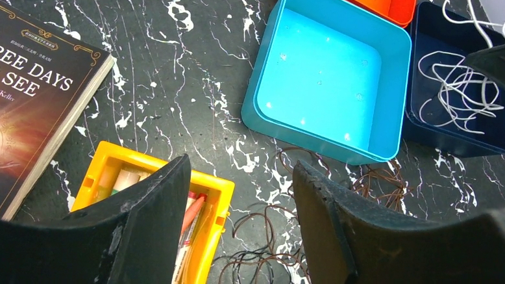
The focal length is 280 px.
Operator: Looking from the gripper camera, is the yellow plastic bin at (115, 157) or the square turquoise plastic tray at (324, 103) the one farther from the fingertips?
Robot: square turquoise plastic tray
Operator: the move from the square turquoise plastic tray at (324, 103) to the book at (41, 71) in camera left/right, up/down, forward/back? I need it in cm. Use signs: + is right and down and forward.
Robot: [-31.7, -2.5, -9.3]
